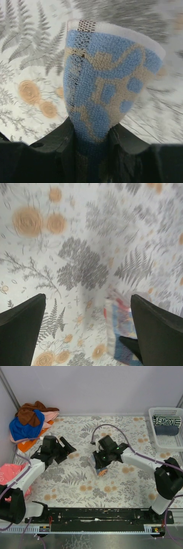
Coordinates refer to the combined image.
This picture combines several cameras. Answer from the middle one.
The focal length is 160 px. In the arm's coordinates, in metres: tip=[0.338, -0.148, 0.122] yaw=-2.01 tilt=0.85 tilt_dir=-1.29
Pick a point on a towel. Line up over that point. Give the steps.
Towel: at (122, 328)
Where the gripper would land: (34, 267)
Offset right in the image ≈ 0.104 m
Offset up in the image ≈ -0.106 m
Image right, in the arm's axes = (cos(yaw), sin(yaw)) = (cos(-2.01), sin(-2.01)) = (-0.425, -0.905)
Image up, in the arm's axes = (-sin(yaw), cos(yaw)) = (0.905, -0.425)
Move = offset right × image right + offset up × image up = 0.104 × (-0.425, -0.905) + (-0.106) × (0.905, -0.425) = (-0.140, -0.049) m
New position = tip + move = (0.338, -0.148) + (-0.140, -0.049) = (0.198, -0.197) m
Length of the move = √((-0.140)² + (-0.049)²) = 0.148 m
Lined up already (within 0.02 m)? 0.148 ≥ 0.02, so no
